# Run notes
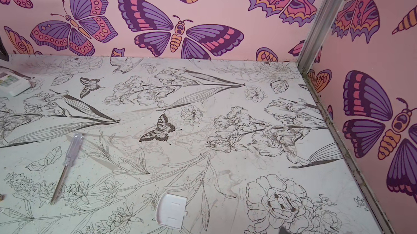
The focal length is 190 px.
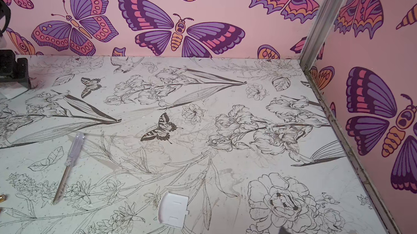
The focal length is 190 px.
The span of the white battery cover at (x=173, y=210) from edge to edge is 4.8 cm.
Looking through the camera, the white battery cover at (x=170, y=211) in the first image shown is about 30.4 cm away.
